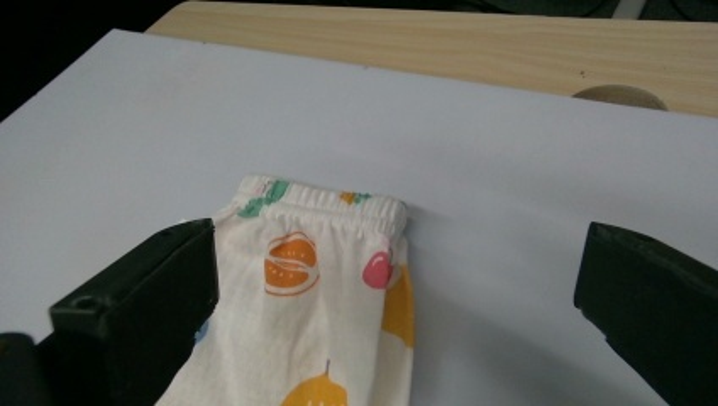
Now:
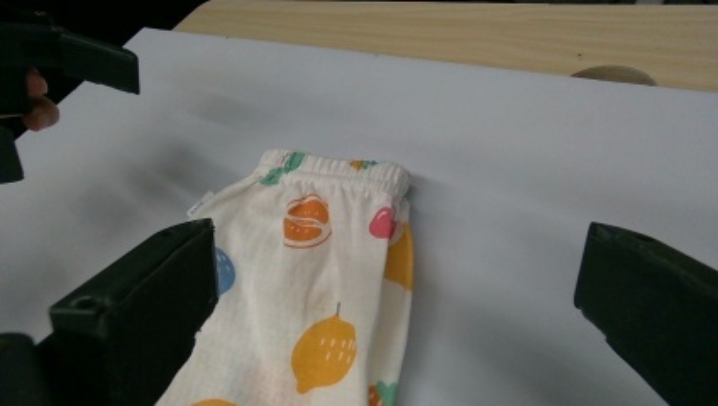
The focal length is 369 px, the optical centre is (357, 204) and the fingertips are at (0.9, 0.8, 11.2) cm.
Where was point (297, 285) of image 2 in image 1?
[280, 339]
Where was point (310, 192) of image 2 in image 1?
[295, 229]
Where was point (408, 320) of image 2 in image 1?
[410, 383]
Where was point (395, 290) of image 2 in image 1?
[393, 343]
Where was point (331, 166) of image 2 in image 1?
[318, 199]
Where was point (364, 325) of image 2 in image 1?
[358, 389]
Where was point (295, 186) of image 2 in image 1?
[278, 221]
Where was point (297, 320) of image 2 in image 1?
[280, 380]
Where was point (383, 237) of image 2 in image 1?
[379, 287]
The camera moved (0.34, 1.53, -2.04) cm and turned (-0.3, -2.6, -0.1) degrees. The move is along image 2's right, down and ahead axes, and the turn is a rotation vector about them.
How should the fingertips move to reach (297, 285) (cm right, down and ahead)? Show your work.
In image 1: (280, 339)
Lens distortion: small
With the camera's turn undone = (280, 339) rotated by (0.3, 2.6, 0.1) degrees = (297, 336)
Parallax in y = 336 − 285 = 51 px
Pixels from centre = 336 − 204 = 132 px
Depth = (focal length × move down − pixels from centre × move ahead) ÷ parallax = (369 × 1.53 − 132 × (-2.04)) ÷ 51 = (564.57 − (-269.28)) ÷ 51 = 833.85 ÷ 51 = 16.4 cm
Right of the camera = (x − centre x) × depth ÷ focal length = (297 − 357) × 16.4 ÷ 369 = -2.7 cm
Down from the camera = (y − centre y) × depth ÷ focal length = (285 − 204) × 16.4 ÷ 369 = 3.6 cm
From the fingertips = (right, down, depth) − fingertips = (-2.7, 3.6, 16.4) − (0.9, 0.8, 11.2) = (-3.6, 2.8, 5.2) cm
Between the fingers? no
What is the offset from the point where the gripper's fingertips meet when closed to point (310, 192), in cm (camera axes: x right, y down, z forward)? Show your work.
In image 1: (295, 229)
Lens distortion: small
With the camera's turn undone = (295, 229) rotated by (0.3, 2.6, 0.1) degrees = (312, 227)
Parallax in y = 227 − 192 = 35 px
Pixels from centre = 227 − 204 = 23 px
Depth = (focal length × move down − pixels from centre × move ahead) ÷ parallax = (369 × 1.53 − 23 × (-2.04)) ÷ 35 = (564.57 − (-46.92)) ÷ 35 = 611.49 ÷ 35 = 17.5 cm
Right of the camera = (x − centre x) × depth ÷ focal length = (310 − 357) × 17.5 ÷ 369 = -2.2 cm
Down from the camera = (y − centre y) × depth ÷ focal length = (192 − 204) × 17.5 ÷ 369 = -0.6 cm
From the fingertips = (right, down, depth) − fingertips = (-2.2, -0.6, 17.5) − (0.9, 0.8, 11.2) = (-3.1, -1.4, 6.3) cm
Between the fingers? no
